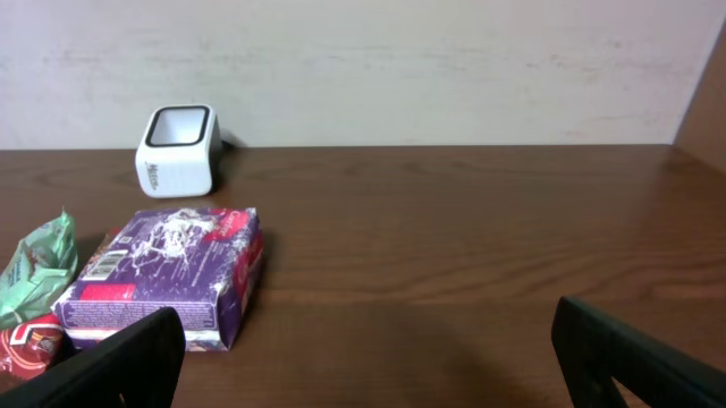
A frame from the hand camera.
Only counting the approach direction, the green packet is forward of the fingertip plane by 0.164 m.
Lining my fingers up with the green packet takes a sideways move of 0.257 m to the left.
